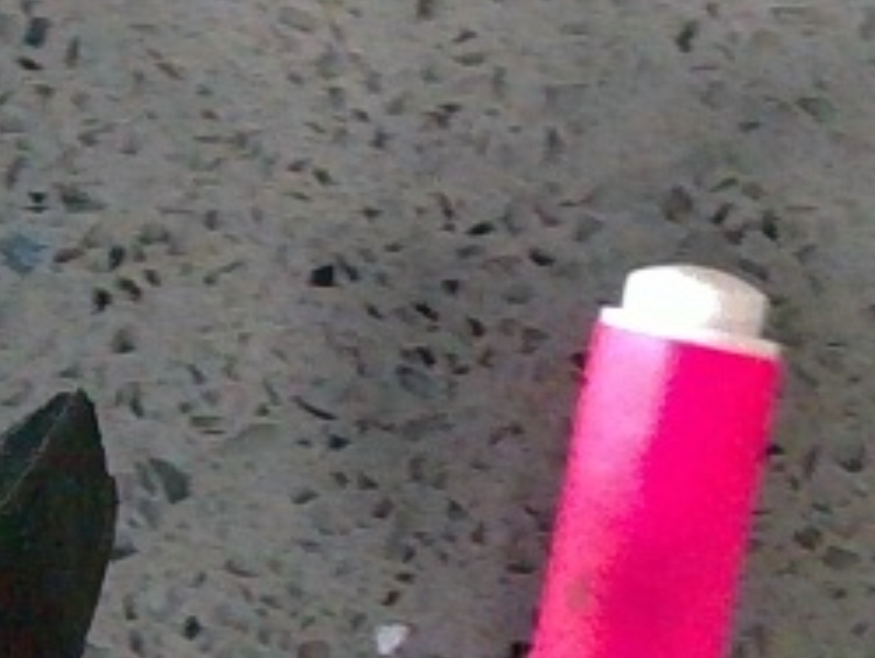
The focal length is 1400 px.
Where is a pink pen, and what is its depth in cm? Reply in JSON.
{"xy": [684, 365], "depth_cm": 11.1}
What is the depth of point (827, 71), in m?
0.12
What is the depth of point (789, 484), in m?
0.12
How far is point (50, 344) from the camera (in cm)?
12.1
